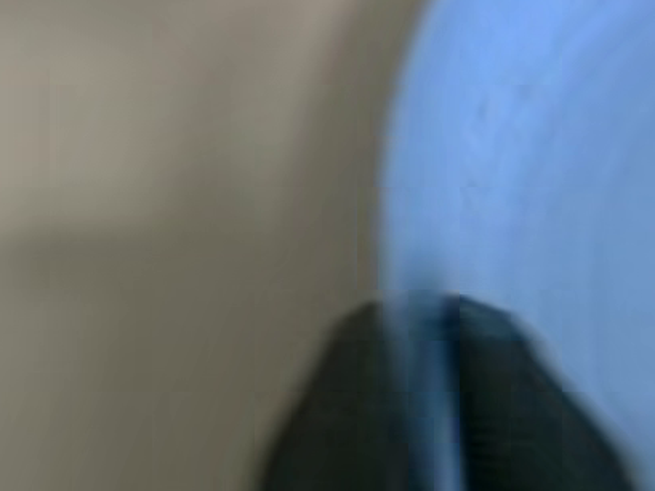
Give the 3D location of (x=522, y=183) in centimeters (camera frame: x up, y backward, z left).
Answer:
(1.1, -11.1, -3.5)

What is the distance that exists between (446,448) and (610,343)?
0.038 m

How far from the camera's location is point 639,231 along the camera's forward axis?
108 millimetres

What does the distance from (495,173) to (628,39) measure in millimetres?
38

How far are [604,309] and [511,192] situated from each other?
26 millimetres

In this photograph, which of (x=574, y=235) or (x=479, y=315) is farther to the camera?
(x=574, y=235)

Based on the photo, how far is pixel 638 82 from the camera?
0.376 ft

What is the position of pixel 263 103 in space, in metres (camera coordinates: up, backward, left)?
(0.027, -0.122, 0.012)

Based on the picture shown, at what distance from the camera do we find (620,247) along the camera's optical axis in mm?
108

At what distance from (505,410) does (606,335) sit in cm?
4.4

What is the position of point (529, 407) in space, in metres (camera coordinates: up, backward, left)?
(-0.018, -0.069, -0.023)

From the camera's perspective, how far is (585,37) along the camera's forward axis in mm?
116

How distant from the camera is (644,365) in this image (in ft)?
0.336

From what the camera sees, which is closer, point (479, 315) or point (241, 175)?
point (479, 315)

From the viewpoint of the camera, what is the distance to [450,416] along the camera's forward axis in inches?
3.07

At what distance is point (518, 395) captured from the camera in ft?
0.232

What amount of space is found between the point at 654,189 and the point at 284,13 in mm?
76

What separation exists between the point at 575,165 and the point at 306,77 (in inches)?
2.06

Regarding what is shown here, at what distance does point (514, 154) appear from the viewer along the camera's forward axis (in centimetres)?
11.2

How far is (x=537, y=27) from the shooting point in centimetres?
11.5
